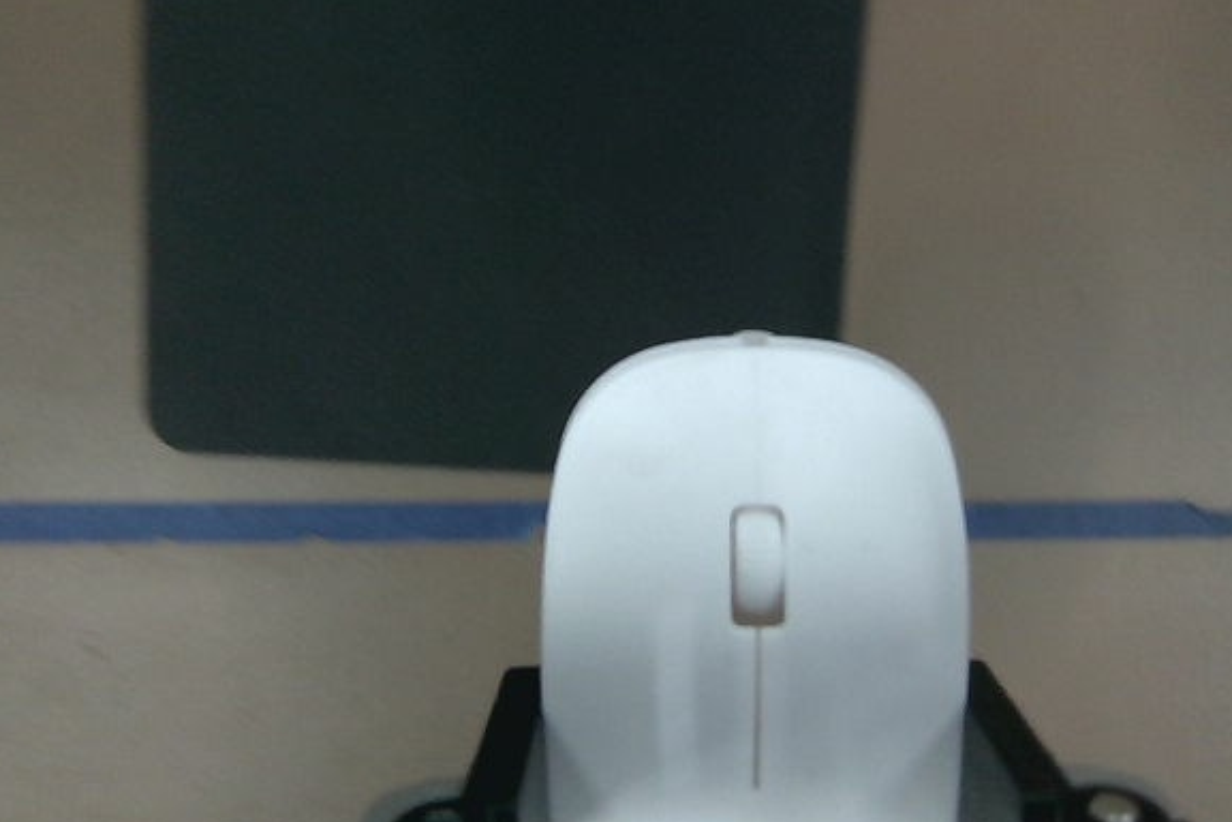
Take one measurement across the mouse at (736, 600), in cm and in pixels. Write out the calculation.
Real span ≈ 5.9 cm
Edge pixels: (544, 600), (967, 600)
Span in pixels = 967 - 544 = 423 px
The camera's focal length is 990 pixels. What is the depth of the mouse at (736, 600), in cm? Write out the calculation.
Distance = focal length × real span / span in pixels = 990 × 5.9 / 423 = 13.8 cm
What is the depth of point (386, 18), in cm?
22.3
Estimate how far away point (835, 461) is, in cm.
13.8
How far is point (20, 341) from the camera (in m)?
0.231
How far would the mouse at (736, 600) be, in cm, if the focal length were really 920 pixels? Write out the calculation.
Distance = focal length × real span / span in pixels = 920 × 5.9 / 423 = 12.8 cm
